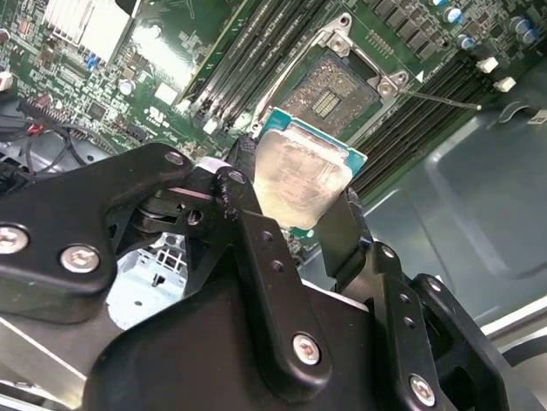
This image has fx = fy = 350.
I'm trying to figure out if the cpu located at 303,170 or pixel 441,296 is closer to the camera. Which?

Pixel 441,296

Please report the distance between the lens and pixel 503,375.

0.086 m

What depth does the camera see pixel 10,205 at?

0.062 m

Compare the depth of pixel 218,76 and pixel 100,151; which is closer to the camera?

Pixel 218,76

